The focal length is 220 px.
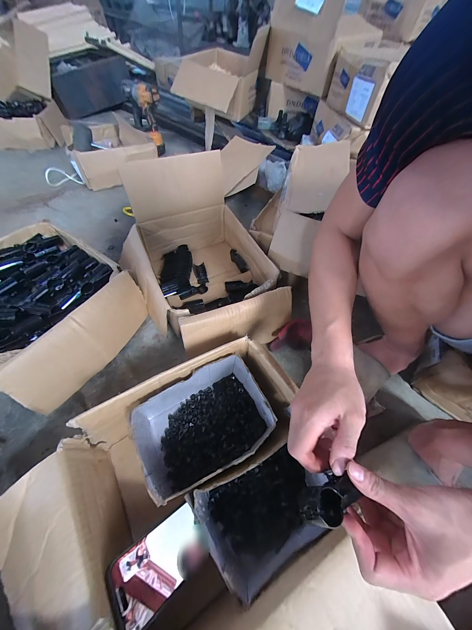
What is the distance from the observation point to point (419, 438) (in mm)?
379

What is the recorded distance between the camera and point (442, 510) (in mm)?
193

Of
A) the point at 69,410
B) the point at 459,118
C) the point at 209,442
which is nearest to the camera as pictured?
the point at 459,118

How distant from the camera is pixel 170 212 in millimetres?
626

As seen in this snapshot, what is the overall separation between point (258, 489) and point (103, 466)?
259mm

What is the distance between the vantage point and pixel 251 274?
0.674 meters

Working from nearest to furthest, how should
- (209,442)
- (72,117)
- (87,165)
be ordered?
(209,442) → (87,165) → (72,117)

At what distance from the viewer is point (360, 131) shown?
0.686 metres

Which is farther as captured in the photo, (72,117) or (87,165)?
(72,117)

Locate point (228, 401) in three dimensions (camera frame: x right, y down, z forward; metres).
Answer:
(-0.016, 0.178, 0.457)

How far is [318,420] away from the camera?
0.252 meters

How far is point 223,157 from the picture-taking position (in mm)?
916

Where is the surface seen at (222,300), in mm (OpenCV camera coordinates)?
(-36, -39, 610)

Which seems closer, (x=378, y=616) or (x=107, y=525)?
(x=378, y=616)

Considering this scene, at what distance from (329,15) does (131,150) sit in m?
0.787

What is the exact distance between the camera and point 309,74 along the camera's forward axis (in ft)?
2.651

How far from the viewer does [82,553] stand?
9.75 inches

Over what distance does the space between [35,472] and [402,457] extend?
1.795ft

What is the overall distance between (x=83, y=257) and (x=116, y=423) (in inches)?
17.11

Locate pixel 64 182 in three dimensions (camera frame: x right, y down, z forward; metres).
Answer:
(-0.744, -0.573, 0.969)

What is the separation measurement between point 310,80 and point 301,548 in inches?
50.34

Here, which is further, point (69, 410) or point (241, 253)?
point (241, 253)

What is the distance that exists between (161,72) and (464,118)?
2.201 metres
